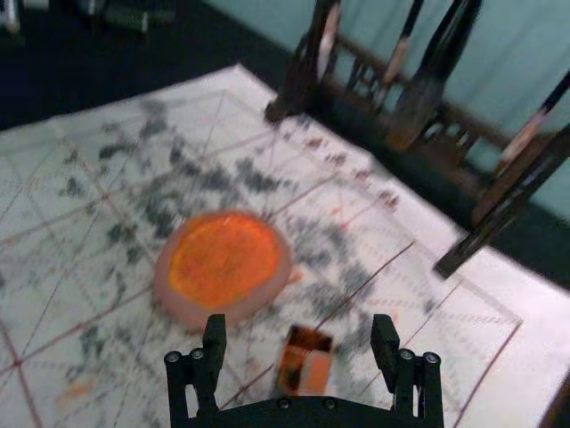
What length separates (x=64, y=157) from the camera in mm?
337

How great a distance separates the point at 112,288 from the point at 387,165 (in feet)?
0.974

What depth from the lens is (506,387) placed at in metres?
0.242

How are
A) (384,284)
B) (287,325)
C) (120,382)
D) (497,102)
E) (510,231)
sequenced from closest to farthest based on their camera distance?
(120,382) < (287,325) < (384,284) < (510,231) < (497,102)

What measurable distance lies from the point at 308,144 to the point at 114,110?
225 mm

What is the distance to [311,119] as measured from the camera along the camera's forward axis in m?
0.435

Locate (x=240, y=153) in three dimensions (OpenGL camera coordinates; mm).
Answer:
(-44, 64, -375)

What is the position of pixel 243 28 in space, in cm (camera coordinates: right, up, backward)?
(-6.6, 31.5, -59.3)

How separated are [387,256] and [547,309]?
0.134m

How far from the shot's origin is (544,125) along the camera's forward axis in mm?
345

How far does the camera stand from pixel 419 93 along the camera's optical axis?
0.273 m

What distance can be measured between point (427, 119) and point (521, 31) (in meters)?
0.154

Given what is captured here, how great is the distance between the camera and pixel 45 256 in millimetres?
265

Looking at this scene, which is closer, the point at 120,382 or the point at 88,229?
the point at 120,382

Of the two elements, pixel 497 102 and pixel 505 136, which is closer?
pixel 505 136

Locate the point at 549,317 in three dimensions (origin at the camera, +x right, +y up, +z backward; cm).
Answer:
(21.4, -8.3, -27.8)

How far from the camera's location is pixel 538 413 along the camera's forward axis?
0.233 metres

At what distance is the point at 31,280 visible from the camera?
251 mm

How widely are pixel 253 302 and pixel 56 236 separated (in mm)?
168

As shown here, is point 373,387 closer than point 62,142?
Yes

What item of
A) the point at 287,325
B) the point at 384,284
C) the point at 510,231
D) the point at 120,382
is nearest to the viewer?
the point at 120,382

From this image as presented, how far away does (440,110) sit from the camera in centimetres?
29.2

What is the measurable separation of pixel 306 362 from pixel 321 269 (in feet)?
0.418
